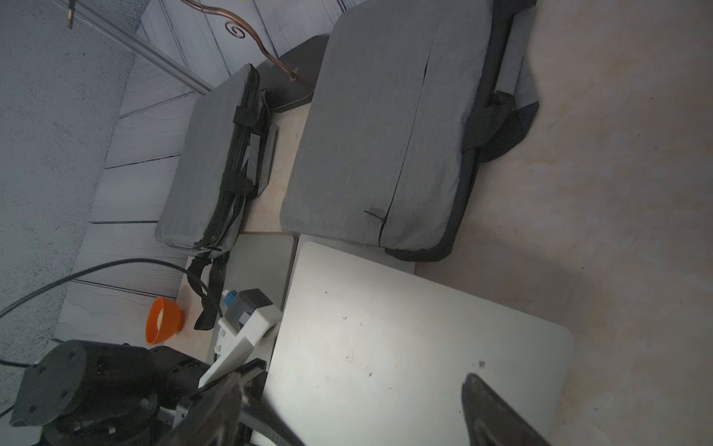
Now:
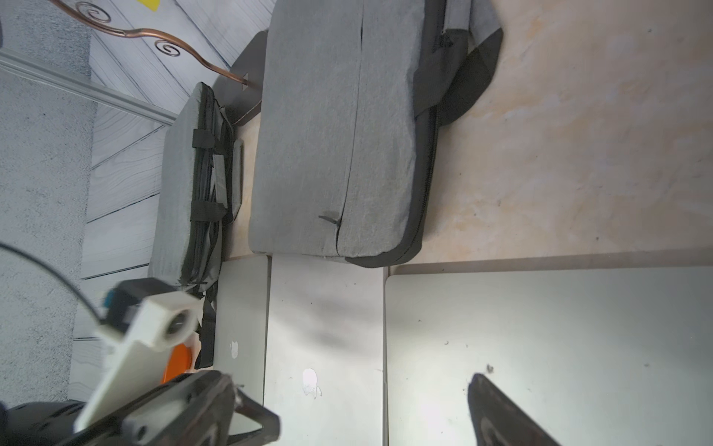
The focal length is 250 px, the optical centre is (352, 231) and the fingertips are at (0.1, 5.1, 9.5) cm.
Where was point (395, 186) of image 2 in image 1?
[438, 200]
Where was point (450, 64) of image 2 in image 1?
[497, 119]
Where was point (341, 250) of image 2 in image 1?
[383, 242]
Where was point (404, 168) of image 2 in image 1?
[448, 188]
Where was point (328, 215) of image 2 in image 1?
[373, 212]
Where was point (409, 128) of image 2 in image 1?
[457, 158]
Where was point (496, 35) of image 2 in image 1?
[533, 105]
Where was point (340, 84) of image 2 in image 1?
[397, 106]
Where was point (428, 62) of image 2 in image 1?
[481, 112]
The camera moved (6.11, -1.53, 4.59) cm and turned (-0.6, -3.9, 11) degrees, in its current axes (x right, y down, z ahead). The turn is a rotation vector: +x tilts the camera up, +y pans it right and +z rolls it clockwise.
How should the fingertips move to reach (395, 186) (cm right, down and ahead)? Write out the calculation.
In image 1: (438, 200)
Lens distortion: small
Without the rotation = (438, 200) rotated by (0.6, 3.9, -11) degrees = (450, 179)
Disparity in x = 450 - 395 = 55 px
Pixels from centre = 450 - 352 = 98 px
Depth = (focal length * move right - pixels from centre * move ahead) / disparity = (250 * 6.11 - 98 * 4.59) / 55 = (1527.5 - 449.82) / 55 = 1077.68 / 55 = 19.6 cm
Right of the camera ≈ 3.3 cm
Down from the camera ≈ -3.3 cm
Offset = (right, down, depth) - fingertips = (3.3, -3.3, 19.6) - (0.1, 5.1, 9.5) = (3.2, -8.4, 10.1) cm
Between the fingers? no
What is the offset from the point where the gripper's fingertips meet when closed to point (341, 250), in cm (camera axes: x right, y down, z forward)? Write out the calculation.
In image 1: (383, 242)
Lens distortion: small
Without the rotation = (383, 242) rotated by (0.6, 3.9, -11) degrees = (402, 232)
Disparity in x = 402 - 341 = 61 px
Pixels from centre = 402 - 352 = 50 px
Depth = (focal length * move right - pixels from centre * move ahead) / disparity = (250 * 6.11 - 50 * 4.59) / 61 = (1527.5 - 229.5) / 61 = 1298 / 61 = 21.3 cm
Right of the camera = (x - centre x) * depth / focal length = (341 - 352) * 21.3 / 250 = -0.9 cm
Down from the camera = (y - centre y) * depth / focal length = (250 - 231) * 21.3 / 250 = 1.6 cm
Offset = (right, down, depth) - fingertips = (-0.9, 1.6, 21.3) - (0.1, 5.1, 9.5) = (-1.0, -3.5, 11.8) cm
Between the fingers? no
